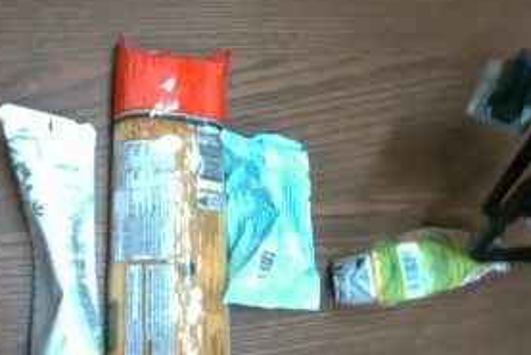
Operator: How wide is the green packet seen at 418,263 from the gripper's point of view (centimeters)?
Robot: 4.7
Operator: Work out how far the green packet seen at 418,263 is from the camera's viewpoint. Report lengths in centimeters.
Robot: 44.3
Operator: What's the real length of the green packet seen at 418,263, longest dimension (centimeters)?
Robot: 10.2
Operator: Tell me the distance from the camera to the white tube seen at 52,144. Report lengths in centimeters.
Robot: 39.9
